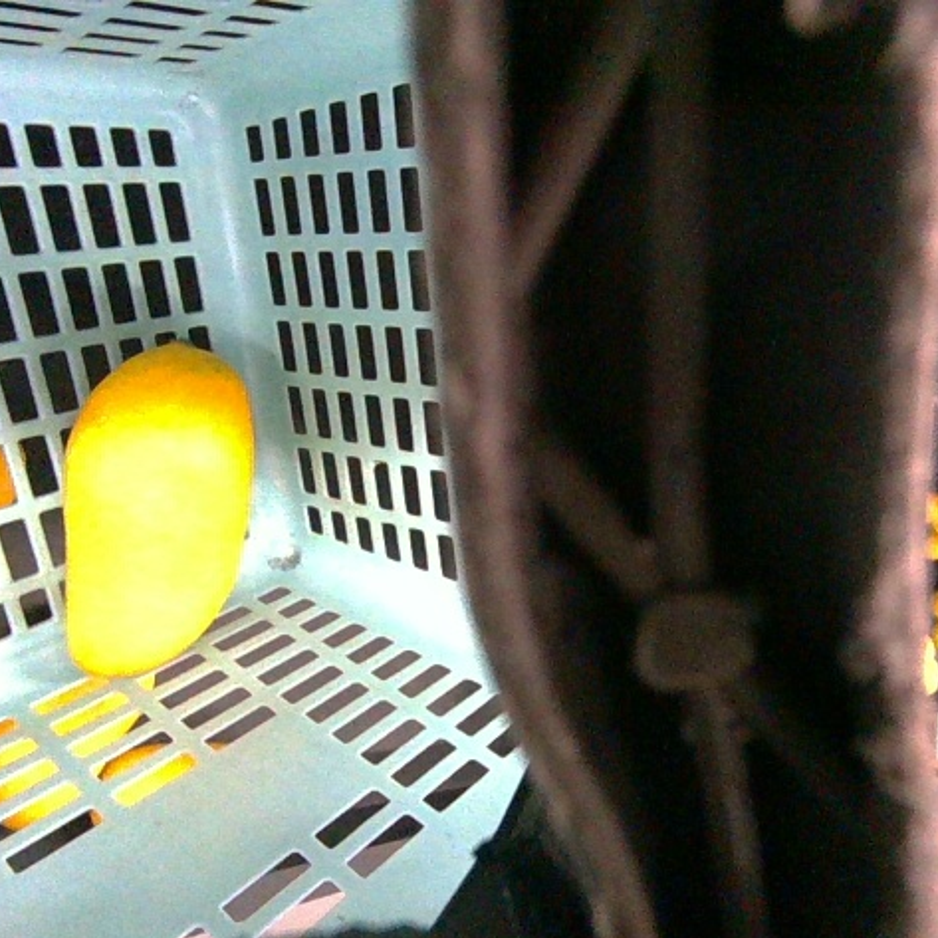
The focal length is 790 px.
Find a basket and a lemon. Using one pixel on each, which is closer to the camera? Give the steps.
Basket: pixel (161, 169), depth: about 28.2 cm
Lemon: pixel (157, 474), depth: about 24.9 cm
Comparison: 24.9 < 28.2
Answer: lemon
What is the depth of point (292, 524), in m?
0.341
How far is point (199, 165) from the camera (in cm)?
29.0
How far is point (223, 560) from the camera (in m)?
0.282
